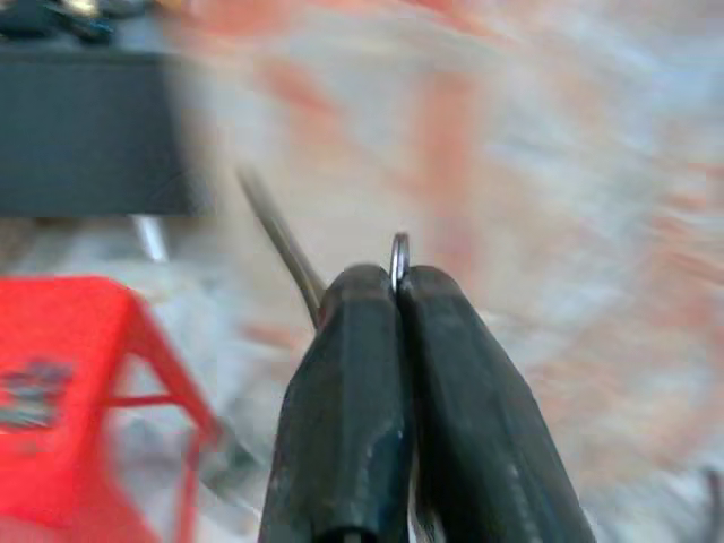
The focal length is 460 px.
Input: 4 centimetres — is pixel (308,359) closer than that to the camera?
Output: No.
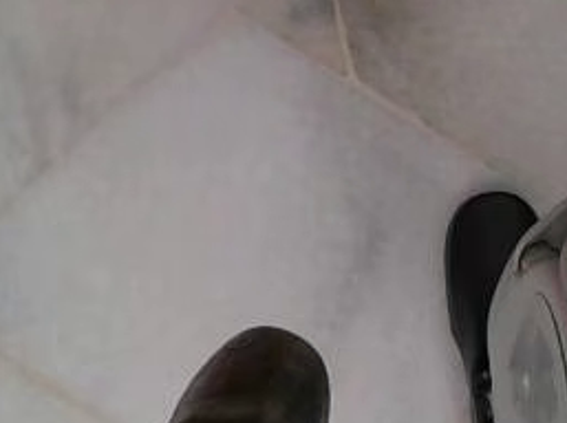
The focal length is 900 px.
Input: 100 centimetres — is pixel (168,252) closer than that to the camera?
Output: Yes.
